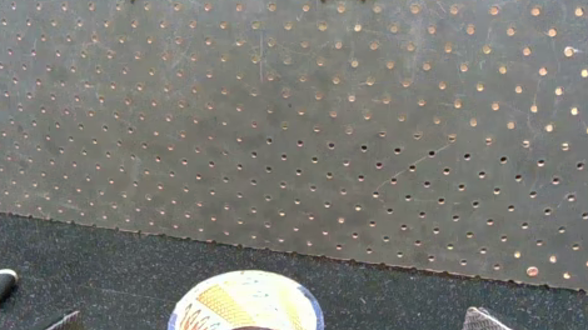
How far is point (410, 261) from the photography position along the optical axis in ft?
1.16

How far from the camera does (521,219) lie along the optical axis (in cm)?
32.6

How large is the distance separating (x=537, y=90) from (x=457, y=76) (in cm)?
5.5

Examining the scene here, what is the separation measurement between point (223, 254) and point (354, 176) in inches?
5.47

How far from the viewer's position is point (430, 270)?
352mm

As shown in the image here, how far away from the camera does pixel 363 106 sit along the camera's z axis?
324mm

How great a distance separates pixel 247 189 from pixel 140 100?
12.2 centimetres

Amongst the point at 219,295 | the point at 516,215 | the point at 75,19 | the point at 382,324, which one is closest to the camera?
the point at 219,295

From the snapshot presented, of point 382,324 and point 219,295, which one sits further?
point 382,324

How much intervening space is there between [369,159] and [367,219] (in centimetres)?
5.3

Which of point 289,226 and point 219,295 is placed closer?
point 219,295

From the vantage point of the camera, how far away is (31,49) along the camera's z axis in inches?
14.27

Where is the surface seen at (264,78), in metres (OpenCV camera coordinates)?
(-0.024, -0.069, 0.332)

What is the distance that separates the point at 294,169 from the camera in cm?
34.9

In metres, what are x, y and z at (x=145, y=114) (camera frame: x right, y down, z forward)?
(-0.132, -0.045, 0.360)

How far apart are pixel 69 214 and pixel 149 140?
0.13 m

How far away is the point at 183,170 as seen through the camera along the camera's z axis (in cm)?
36.9

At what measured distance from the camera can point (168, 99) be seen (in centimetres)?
35.2

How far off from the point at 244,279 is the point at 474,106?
207 mm

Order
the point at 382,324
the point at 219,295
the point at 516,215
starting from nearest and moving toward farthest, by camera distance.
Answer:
the point at 219,295 < the point at 382,324 < the point at 516,215

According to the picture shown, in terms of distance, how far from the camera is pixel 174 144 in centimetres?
36.3

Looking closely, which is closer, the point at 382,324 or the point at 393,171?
the point at 382,324

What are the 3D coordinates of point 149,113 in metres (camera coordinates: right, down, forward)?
(-0.128, -0.046, 0.359)
